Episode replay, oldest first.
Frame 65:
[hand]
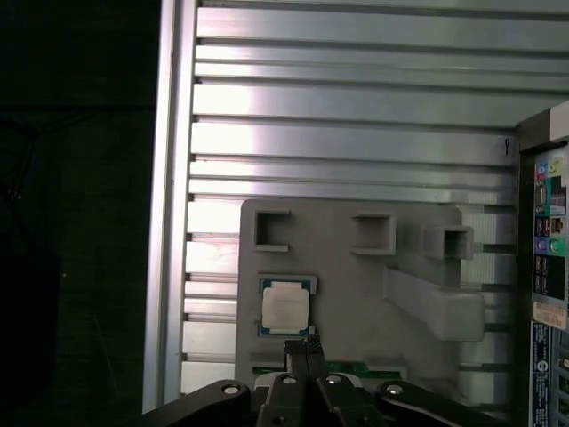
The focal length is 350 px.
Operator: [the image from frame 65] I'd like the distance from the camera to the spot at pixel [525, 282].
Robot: About 334 millimeters.
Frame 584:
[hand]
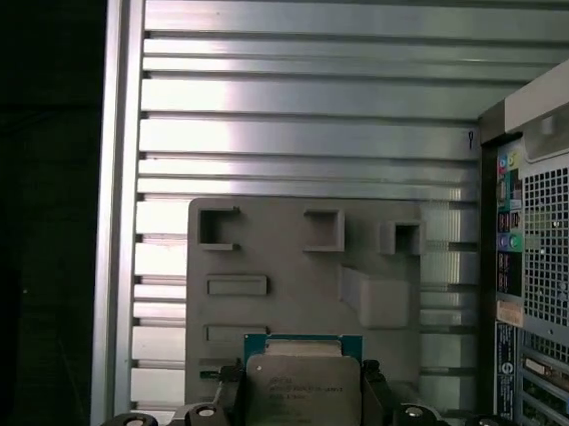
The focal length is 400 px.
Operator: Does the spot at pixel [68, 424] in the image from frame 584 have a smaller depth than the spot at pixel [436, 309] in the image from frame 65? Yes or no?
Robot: No.
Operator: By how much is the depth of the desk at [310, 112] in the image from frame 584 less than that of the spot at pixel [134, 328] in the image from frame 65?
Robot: 808 millimeters.
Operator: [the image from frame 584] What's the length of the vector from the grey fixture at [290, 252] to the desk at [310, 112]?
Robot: About 136 millimeters.
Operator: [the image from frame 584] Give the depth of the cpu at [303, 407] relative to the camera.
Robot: About 144 millimeters.
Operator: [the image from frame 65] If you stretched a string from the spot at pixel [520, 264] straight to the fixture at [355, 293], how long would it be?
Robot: About 159 millimeters.
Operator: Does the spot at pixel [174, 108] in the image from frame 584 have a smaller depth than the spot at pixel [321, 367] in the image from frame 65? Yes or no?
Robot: No.
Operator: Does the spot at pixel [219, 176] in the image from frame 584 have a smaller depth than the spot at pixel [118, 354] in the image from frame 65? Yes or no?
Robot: Yes.
